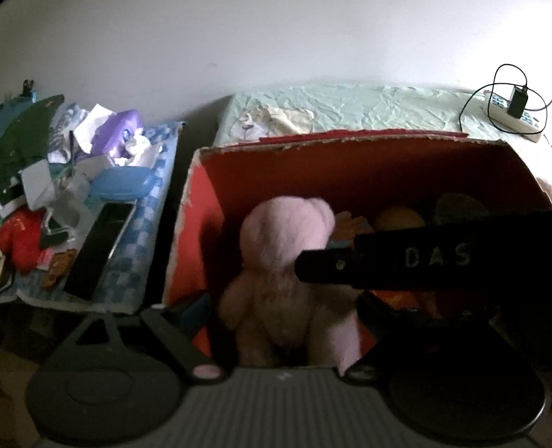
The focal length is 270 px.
point-to-point distance the surface at (186,32)–the surface at (115,289): 48.8 centimeters.
the surface at (204,275) or the surface at (115,294) farther away: The surface at (115,294).
camera range to the surface at (186,32): 41.6 centimeters.
